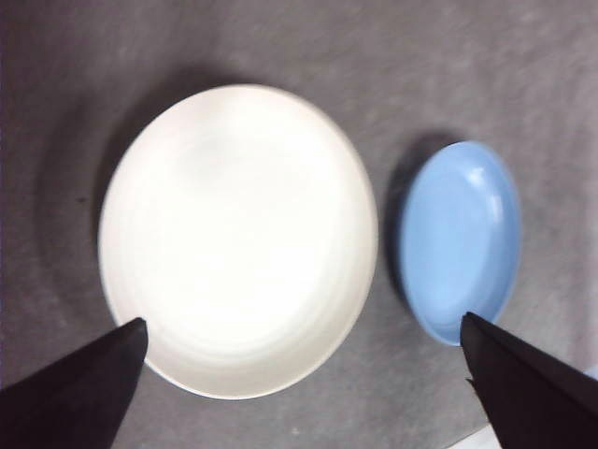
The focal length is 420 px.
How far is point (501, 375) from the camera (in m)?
0.100
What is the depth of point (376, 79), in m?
0.373
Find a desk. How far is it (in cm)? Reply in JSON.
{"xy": [486, 65], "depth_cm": 47.9}
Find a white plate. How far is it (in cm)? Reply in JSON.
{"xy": [238, 238], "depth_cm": 29.5}
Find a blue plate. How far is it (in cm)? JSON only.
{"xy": [460, 238], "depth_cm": 44.2}
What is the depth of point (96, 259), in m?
0.242
